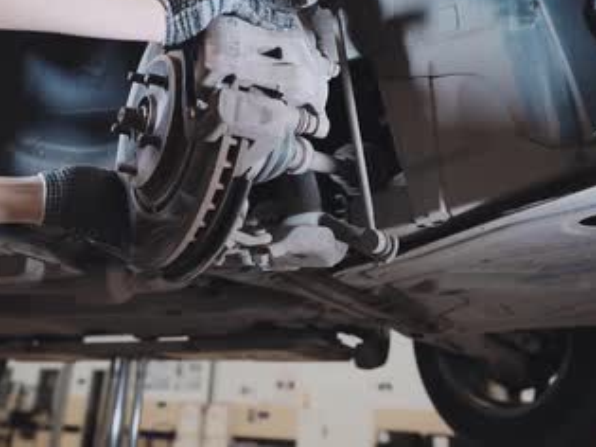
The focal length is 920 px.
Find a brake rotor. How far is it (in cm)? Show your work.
Location: (176, 171)
Opposite edges: (159, 48), (192, 277)
Size in pixels = √((192 − 159)² + (277 − 48)²) = 231 px
Real size ≈ 27.6 cm
Depth = focal length × real size ÷ size in pixels = 920 × 27.6 ÷ 231 = 109.9 cm
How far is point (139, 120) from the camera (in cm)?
114.4
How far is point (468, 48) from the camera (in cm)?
110.9
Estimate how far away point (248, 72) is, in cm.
102.0
